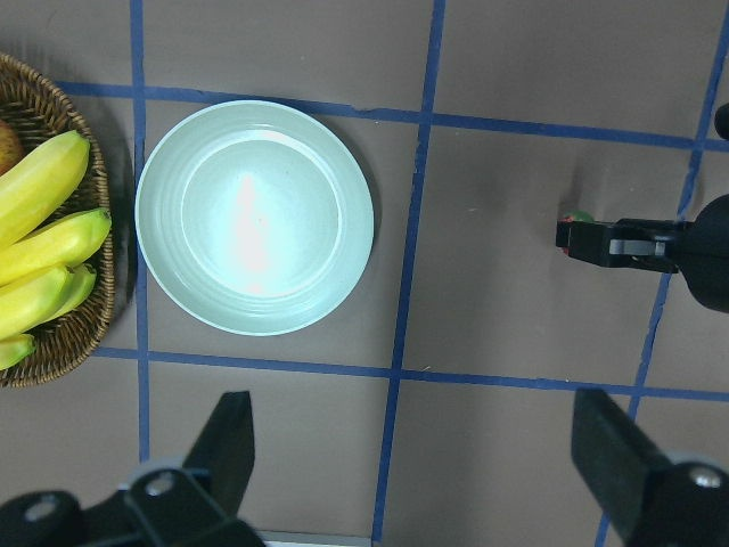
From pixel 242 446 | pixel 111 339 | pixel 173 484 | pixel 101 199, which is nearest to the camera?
pixel 173 484

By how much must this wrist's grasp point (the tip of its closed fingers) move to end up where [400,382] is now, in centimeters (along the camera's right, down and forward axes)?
(1.4, 6.8, 35.4)

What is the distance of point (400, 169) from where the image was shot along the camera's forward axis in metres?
0.46

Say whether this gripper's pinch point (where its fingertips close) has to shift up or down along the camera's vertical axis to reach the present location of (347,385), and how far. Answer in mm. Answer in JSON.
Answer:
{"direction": "down", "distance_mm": 71}

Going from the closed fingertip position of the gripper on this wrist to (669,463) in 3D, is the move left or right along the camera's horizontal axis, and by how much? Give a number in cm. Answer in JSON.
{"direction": "right", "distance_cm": 5.0}

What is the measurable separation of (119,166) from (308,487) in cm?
35.5

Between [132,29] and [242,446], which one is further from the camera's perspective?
[132,29]

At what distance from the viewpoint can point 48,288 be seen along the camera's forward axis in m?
0.40

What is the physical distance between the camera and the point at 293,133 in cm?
43.6

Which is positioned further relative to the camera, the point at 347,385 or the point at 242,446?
the point at 347,385

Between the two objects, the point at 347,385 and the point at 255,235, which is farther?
the point at 347,385

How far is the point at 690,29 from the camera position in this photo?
1.426 feet

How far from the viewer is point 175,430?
52.2 cm

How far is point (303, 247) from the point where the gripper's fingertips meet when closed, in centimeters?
32.2

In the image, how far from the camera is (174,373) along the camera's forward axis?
0.51 meters

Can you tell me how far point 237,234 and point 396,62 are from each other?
0.648 ft

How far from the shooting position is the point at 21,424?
518 mm

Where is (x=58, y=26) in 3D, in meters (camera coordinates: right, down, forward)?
(-0.253, -0.197, 0.425)

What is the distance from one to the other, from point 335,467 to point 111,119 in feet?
1.26

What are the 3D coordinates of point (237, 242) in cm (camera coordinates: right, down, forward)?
(-11.9, -2.6, 46.5)

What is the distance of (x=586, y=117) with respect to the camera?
1.480 ft

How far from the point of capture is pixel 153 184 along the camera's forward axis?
43.7 cm

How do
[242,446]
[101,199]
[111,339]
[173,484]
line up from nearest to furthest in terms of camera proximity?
[173,484], [242,446], [101,199], [111,339]

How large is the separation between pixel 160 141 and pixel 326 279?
17.5 cm

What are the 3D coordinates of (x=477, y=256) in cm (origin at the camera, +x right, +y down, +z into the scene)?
(9.4, -1.3, 48.1)

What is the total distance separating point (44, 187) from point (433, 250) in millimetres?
310

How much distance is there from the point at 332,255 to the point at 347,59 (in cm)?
16.3
